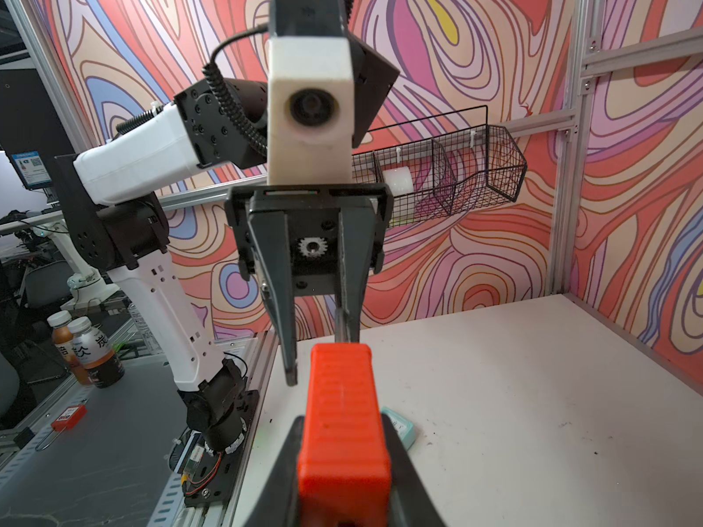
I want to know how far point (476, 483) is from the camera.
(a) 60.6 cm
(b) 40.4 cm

b

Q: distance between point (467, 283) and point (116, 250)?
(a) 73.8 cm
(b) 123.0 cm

a

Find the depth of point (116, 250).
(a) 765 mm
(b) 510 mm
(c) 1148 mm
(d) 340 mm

d

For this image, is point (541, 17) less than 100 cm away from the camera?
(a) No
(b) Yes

b

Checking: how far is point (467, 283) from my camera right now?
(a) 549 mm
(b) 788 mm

b

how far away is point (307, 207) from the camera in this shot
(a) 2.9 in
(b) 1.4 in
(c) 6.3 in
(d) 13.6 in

c

